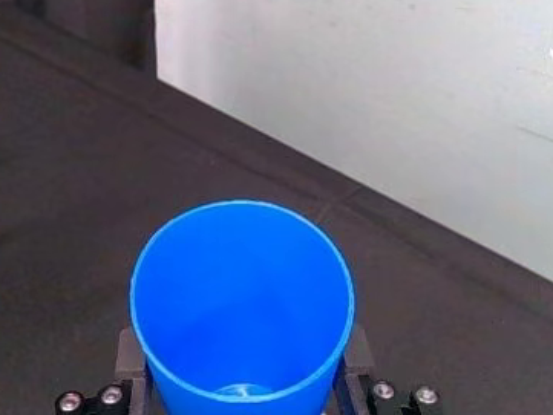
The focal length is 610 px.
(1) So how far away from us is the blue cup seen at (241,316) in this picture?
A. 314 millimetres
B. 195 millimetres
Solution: B
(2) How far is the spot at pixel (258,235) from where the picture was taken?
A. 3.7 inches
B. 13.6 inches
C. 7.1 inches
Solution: C
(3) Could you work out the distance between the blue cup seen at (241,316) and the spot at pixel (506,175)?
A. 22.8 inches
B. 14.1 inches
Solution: A
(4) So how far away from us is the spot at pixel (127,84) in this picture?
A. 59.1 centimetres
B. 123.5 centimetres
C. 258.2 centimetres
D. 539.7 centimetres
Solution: A
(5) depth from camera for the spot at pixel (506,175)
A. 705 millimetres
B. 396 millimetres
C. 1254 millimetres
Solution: A
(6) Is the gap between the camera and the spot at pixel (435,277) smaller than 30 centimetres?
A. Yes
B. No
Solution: B
